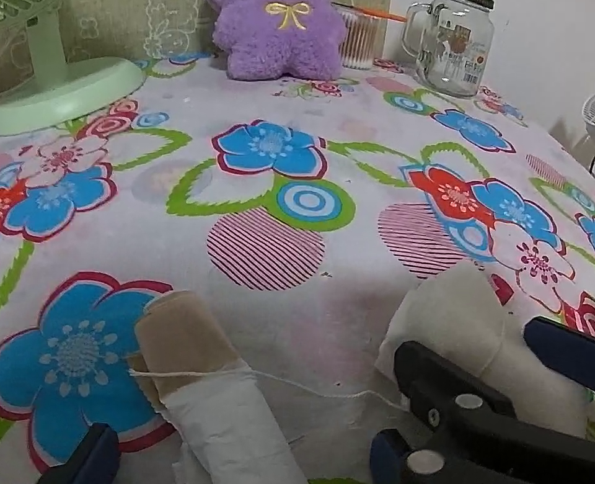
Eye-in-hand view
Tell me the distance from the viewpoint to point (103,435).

8.6 cm

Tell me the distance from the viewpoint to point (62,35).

36.8 cm

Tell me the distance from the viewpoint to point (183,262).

16.4 cm

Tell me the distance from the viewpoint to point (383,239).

19.0 cm

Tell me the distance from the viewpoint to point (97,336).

13.0 cm

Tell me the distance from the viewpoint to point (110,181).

21.0 cm

